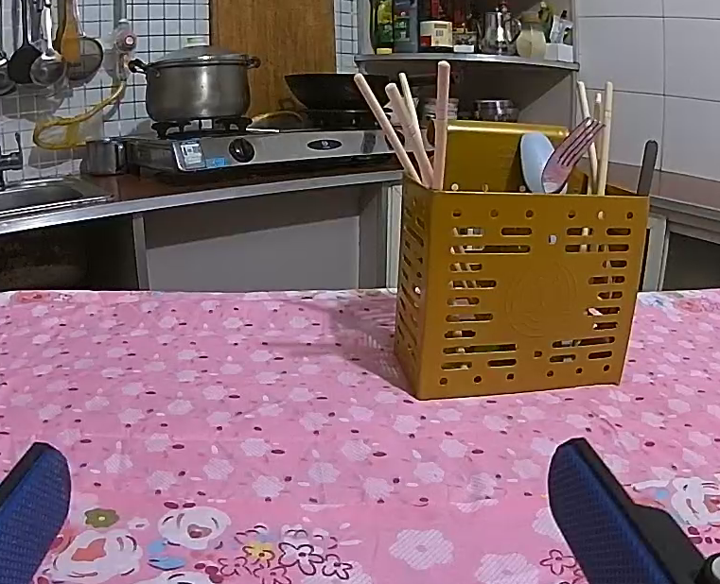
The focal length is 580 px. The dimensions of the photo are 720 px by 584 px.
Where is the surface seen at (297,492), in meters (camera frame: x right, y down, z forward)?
(-0.028, 0.095, 0.265)

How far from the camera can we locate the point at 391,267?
1.408m

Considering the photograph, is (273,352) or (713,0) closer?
(273,352)

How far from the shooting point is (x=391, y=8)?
5.921 ft

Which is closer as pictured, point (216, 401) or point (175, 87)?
point (216, 401)

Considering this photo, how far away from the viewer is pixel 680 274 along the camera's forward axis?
1.137 m

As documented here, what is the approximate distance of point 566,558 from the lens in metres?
0.222

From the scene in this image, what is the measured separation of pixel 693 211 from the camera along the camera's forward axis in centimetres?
105.8

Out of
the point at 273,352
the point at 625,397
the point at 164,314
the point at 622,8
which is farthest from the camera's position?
the point at 622,8

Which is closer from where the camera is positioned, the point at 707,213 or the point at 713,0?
the point at 707,213

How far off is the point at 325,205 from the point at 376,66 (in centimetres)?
82.0

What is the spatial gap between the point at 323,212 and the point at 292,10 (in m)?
0.774

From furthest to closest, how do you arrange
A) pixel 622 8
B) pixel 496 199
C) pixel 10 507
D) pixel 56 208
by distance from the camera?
1. pixel 622 8
2. pixel 56 208
3. pixel 496 199
4. pixel 10 507

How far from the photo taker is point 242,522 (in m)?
0.239

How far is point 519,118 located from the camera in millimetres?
2010

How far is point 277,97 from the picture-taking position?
1686mm

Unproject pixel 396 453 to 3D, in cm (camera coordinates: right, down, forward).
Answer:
(2.0, 8.5, 30.0)

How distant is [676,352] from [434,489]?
0.890 ft

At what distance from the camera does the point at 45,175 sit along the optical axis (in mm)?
1328

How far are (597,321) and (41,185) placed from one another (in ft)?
4.042

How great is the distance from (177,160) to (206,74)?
9.61 inches

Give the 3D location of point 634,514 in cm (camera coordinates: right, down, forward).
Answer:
(4.3, 3.4, 7.8)

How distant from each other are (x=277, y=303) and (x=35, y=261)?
71.5 cm
